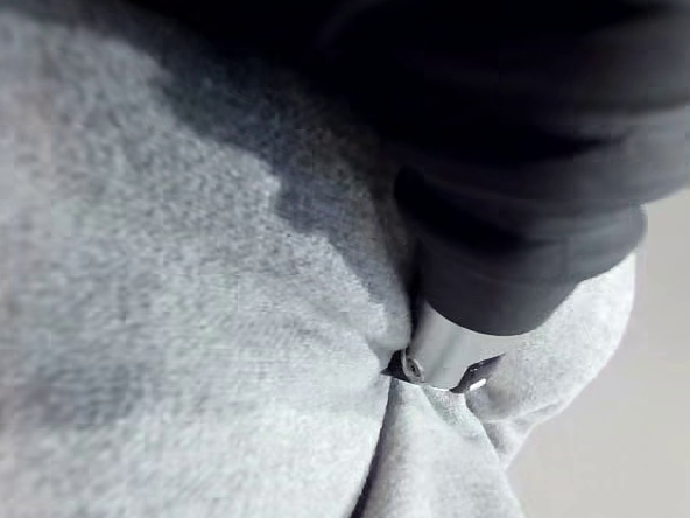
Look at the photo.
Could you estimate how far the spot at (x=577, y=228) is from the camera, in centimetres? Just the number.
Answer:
5.6
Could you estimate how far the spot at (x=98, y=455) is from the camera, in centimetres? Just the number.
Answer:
4.4
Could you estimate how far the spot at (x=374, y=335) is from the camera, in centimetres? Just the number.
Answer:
7.6
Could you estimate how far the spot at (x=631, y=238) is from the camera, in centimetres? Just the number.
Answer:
6.4
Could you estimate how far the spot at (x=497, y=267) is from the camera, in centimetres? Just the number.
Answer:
6.4
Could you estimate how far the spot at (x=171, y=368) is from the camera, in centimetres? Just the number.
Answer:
5.2
